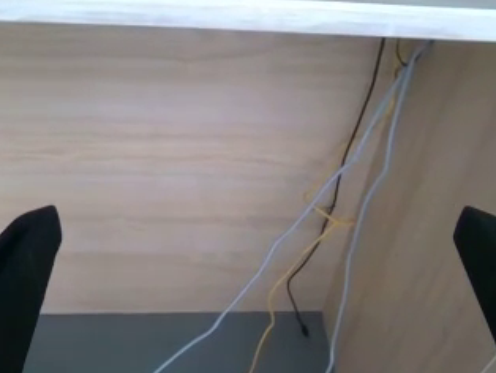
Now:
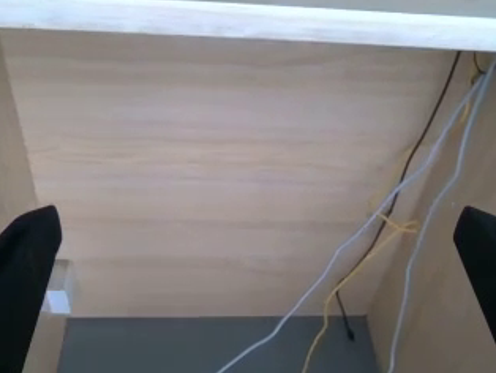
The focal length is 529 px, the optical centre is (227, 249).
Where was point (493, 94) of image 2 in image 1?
[416, 85]
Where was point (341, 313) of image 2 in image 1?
[293, 309]
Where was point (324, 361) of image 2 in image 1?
[276, 356]
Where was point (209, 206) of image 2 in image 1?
[150, 201]
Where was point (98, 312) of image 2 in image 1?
[51, 308]
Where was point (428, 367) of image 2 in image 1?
[369, 361]
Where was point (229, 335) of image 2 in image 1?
[182, 331]
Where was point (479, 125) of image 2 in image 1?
[406, 117]
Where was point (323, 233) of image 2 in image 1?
[268, 227]
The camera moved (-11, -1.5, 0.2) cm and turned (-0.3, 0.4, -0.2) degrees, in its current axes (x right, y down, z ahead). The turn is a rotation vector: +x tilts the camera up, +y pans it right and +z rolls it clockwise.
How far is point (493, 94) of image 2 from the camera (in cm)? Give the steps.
Same point in image 1: (416, 85)
Lens distortion: small
Corrected for the turn = (416, 85) rotated by (0.3, -0.4, 0.2) degrees = (413, 83)
Disparity in x = 413 - 493 = -80 px
Pixels from centre = 413 - 227 = 186 px
Depth = (focal length · move right - pixels from centre · move ahead) / disparity = (529 · (-11) - 186 · 0.2) / (-80) = (-5819 - 37.2) / (-80) = -5856.2 / (-80) = 73.2 cm
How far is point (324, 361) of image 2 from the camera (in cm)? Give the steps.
Same point in image 1: (276, 356)
Lens distortion: small
Corrected for the turn = (276, 356) rotated by (0.3, -0.4, 0.2) degrees = (272, 353)
Disparity in x = 272 - 324 = -52 px
Pixels from centre = 272 - 227 = 45 px
Depth = (focal length · move right - pixels from centre · move ahead) / disparity = (529 · (-11) - 45 · 0.2) / (-52) = (-5819 - 9) / (-52) = -5828 / (-52) = 112.1 cm
